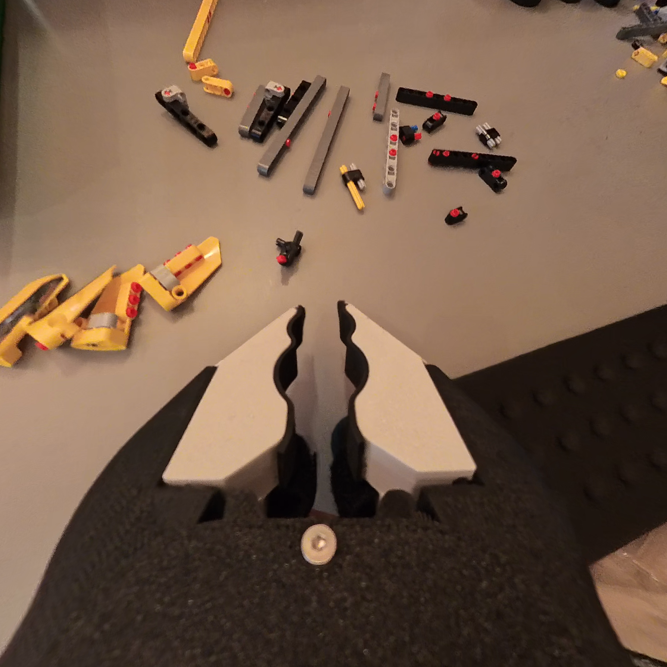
which nearer the surface at (485,219) vs the surface at (299,357) ... The surface at (299,357)
the surface at (6,379) camera range ... 15 cm
depth at the surface at (278,164) ... 23 cm
